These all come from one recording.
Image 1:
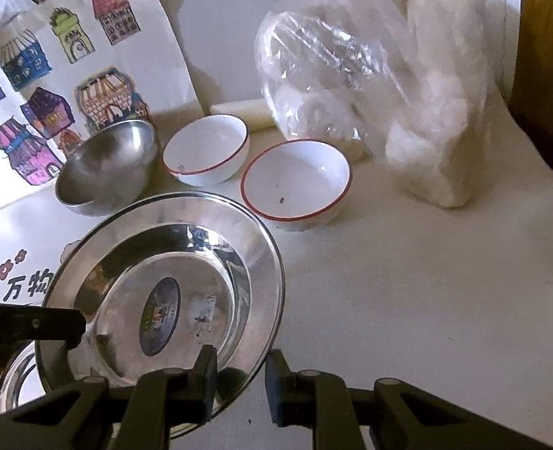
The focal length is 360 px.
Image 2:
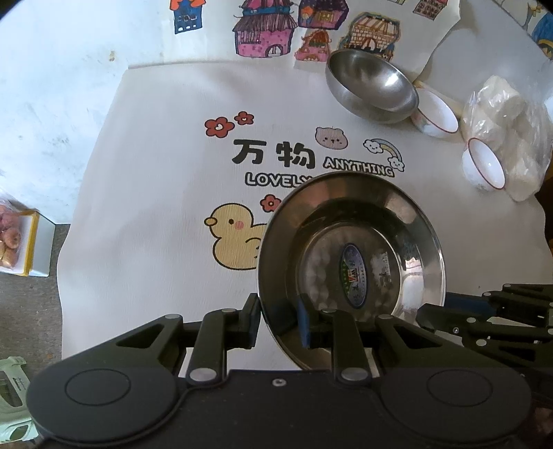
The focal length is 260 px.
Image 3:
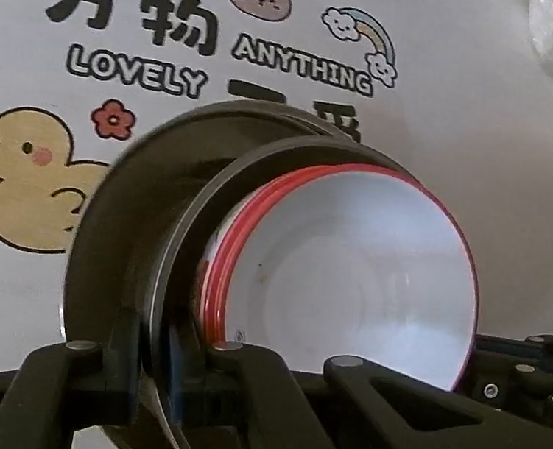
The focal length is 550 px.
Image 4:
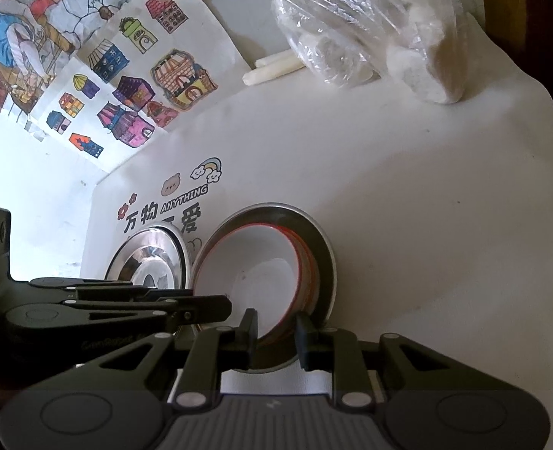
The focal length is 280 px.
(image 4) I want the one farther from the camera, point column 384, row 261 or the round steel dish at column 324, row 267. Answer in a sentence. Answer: From the camera's viewpoint, the farther of point column 384, row 261 and the round steel dish at column 324, row 267 is point column 384, row 261.
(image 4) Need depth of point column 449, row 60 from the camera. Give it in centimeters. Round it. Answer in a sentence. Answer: The camera sees point column 449, row 60 at a depth of 18 centimetres.
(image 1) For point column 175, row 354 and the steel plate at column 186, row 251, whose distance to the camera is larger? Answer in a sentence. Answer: As for point column 175, row 354 and the steel plate at column 186, row 251, the farther away is the steel plate at column 186, row 251.
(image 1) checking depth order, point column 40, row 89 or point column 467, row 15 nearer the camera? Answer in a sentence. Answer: In the comparison between point column 40, row 89 and point column 467, row 15, the closer to the camera is point column 467, row 15.
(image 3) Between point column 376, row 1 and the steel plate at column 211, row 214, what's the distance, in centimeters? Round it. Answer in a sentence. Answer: Between point column 376, row 1 and the steel plate at column 211, row 214, the distance is 24 centimetres.
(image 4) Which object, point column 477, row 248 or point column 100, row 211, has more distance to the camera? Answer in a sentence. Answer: Between point column 477, row 248 and point column 100, row 211, the more distant from the lens is point column 100, row 211.
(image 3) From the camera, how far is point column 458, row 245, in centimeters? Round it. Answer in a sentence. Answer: The camera is separated from point column 458, row 245 by 18 centimetres.
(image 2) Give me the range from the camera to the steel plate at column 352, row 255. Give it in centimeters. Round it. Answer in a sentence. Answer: The steel plate at column 352, row 255 appears at a camera distance of 18 centimetres.
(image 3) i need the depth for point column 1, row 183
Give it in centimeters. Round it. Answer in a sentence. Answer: Point column 1, row 183 lies at roughly 21 centimetres from the camera.
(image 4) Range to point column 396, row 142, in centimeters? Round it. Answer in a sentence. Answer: Looking through the camera, point column 396, row 142 is about 24 centimetres away.
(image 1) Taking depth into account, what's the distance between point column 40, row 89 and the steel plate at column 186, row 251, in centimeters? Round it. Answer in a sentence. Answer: The segment joining point column 40, row 89 and the steel plate at column 186, row 251 has a length of 31 centimetres.
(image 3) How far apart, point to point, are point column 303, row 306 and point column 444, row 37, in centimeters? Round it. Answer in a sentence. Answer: The distance from point column 303, row 306 to point column 444, row 37 is 27 centimetres.
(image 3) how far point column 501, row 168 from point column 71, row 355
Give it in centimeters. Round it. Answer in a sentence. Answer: Going straight from point column 501, row 168 to point column 71, row 355 covers 34 centimetres.
